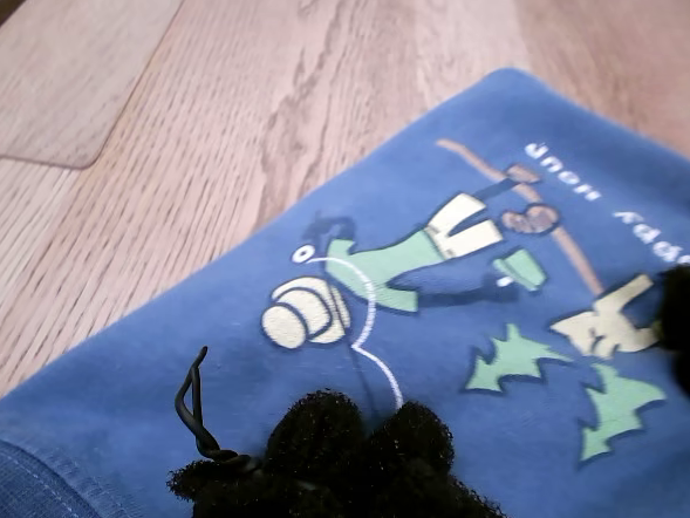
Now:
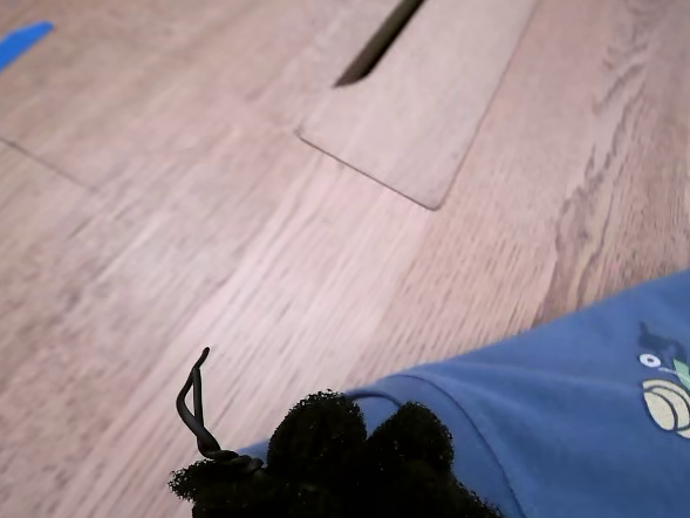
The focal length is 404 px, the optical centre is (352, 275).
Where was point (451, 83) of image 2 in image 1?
[109, 21]
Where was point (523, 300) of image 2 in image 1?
[220, 243]
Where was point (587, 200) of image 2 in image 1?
[299, 108]
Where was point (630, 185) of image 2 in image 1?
[352, 80]
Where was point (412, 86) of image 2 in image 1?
[52, 35]
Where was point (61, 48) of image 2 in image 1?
out of view
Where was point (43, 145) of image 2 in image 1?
out of view
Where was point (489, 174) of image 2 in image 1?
[164, 108]
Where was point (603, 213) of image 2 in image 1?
[321, 117]
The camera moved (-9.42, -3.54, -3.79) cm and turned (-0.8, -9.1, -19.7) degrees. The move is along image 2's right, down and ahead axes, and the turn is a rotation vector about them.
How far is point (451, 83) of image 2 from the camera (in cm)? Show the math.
In image 1: (109, 21)
Lens distortion: small
With the camera's turn undone = (109, 21) rotated by (0.8, 9.1, 19.7) degrees = (279, -24)
Disparity in x = 279 - 451 = -172 px
Pixels from centre = 279 - 352 = -73 px
Depth = (focal length * move right - pixels from centre * move ahead) / disparity = (404 * (-9.42) - (-73) * (-3.79)) / (-172) = (-3805.68 - 276.67) / (-172) = -4082.35 / (-172) = 23.7 cm
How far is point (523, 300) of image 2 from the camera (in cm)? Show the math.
In image 1: (220, 243)
Lens distortion: small
With the camera's turn undone = (220, 243) rotated by (0.8, 9.1, 19.7) degrees = (305, 208)
Disparity in x = 305 - 523 = -218 px
Pixels from centre = 305 - 352 = -47 px
Depth = (focal length * move right - pixels from centre * move ahead) / disparity = (404 * (-9.42) - (-47) * (-3.79)) / (-218) = (-3805.68 - 178.13) / (-218) = -3983.81 / (-218) = 18.3 cm
